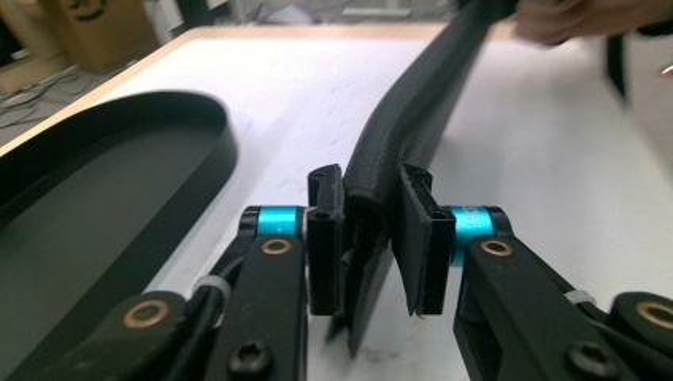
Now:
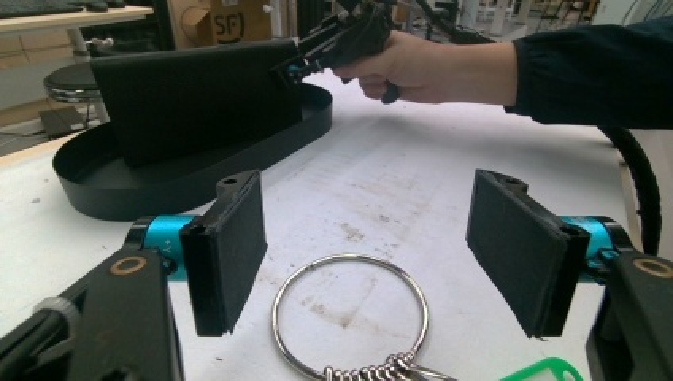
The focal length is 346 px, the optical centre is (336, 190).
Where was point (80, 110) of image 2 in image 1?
out of view
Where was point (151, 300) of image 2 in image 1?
on the gripper
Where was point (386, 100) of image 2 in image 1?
hidden
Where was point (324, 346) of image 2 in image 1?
out of view
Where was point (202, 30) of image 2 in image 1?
[48, 7]
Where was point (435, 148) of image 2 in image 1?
hidden
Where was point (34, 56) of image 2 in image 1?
out of view
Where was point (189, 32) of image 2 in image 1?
[32, 12]
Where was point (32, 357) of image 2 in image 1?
on the gripper
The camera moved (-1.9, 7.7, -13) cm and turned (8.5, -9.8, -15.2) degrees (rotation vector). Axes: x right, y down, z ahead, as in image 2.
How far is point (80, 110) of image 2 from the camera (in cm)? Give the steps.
Match in image 1: out of view, so can't triangulate
Depth by eye: about 192.8 cm
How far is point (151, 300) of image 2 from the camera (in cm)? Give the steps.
Match in image 1: it moves with the camera, so can't triangulate
Depth by eye: about 5.8 cm
